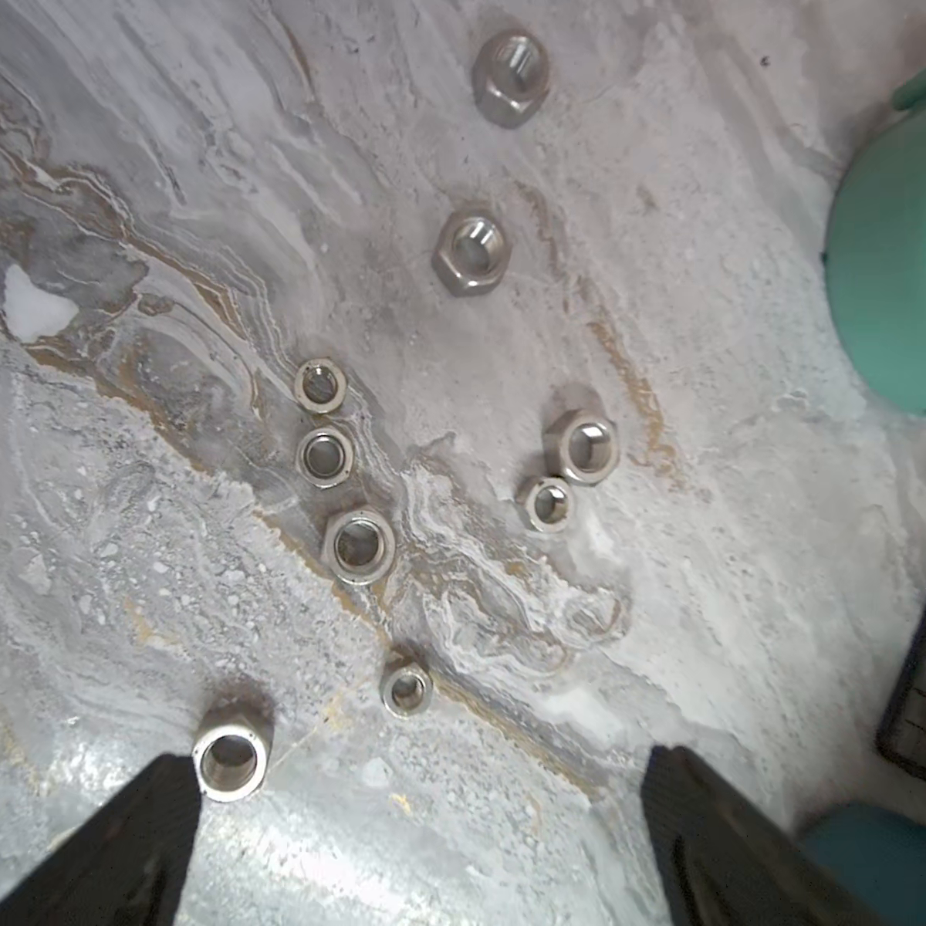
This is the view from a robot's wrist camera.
If only the shiny nut located at 231,744 can be moved, which way, left or right, should it go in the camera image to line up with the gripper?
Options: right | left
right
Turn the image upside down: which of the small silver nut located at 509,72 or the shiny nut located at 231,744 would now appear lower?
Options: the small silver nut | the shiny nut
the small silver nut
If I flick the shiny nut located at 231,744 sideways toward whichever left-or-right border of the image is closest, does it go left or right?
Options: left | right
left
A curtain is lowered over the photo from its top edge. Which of the small silver nut located at 509,72 or the shiny nut located at 231,744 gets covered first?
Options: the small silver nut | the shiny nut
the small silver nut
